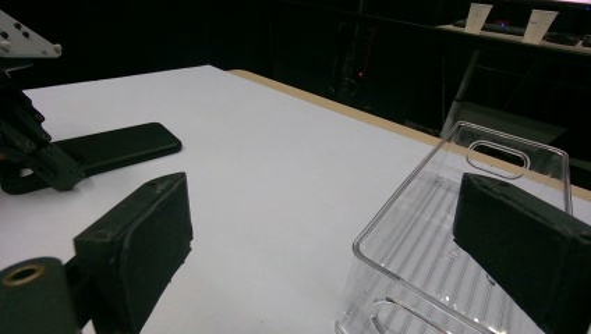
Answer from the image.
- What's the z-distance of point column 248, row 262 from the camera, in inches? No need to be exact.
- Close to 9 inches.
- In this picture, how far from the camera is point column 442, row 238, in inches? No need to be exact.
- 11 inches.
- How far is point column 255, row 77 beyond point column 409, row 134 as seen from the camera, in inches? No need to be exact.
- 8 inches farther.
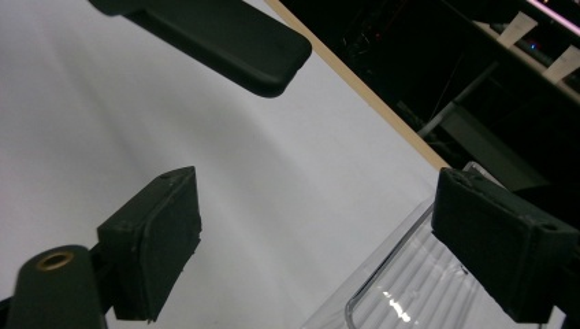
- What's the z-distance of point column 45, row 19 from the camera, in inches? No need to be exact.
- Close to 11 inches.
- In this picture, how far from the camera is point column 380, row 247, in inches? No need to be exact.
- 11 inches.
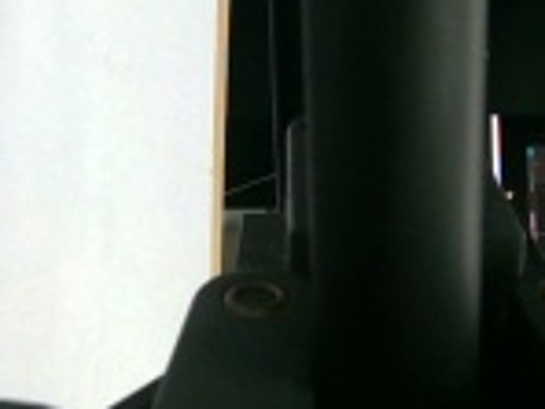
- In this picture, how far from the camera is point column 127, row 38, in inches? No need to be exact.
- 13 inches.
